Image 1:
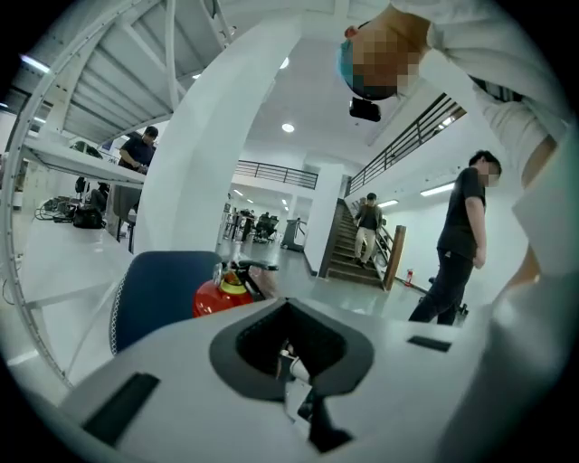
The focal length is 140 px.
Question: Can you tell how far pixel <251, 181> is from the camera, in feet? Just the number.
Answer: 18.7

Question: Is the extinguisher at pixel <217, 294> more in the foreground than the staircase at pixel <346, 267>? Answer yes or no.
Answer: Yes.

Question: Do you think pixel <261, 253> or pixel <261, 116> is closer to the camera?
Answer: pixel <261, 253>

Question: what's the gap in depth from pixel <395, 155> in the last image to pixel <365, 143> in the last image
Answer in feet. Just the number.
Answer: 7.1

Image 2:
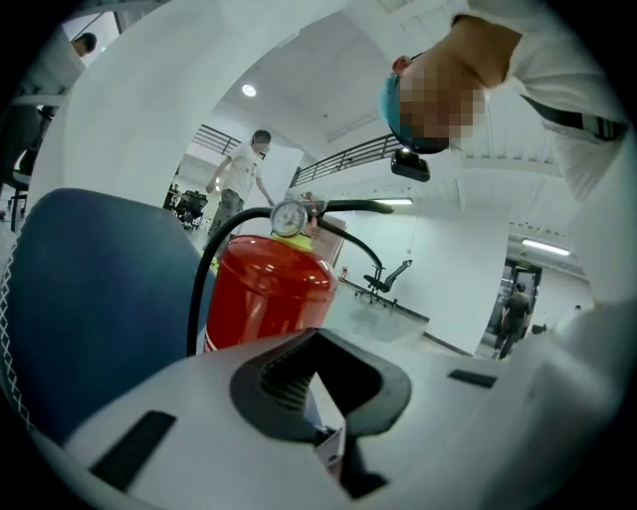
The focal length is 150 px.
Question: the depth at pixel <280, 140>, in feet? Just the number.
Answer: 16.5

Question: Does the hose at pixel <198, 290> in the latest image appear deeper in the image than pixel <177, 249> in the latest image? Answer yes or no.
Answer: No.

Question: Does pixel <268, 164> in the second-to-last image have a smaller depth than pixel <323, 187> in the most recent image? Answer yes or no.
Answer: No.

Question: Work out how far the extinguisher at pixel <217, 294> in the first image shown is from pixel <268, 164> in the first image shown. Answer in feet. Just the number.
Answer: 21.1

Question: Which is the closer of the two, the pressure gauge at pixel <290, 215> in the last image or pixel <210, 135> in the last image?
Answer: pressure gauge at pixel <290, 215> in the last image

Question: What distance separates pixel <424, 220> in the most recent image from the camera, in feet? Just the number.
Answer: 8.9

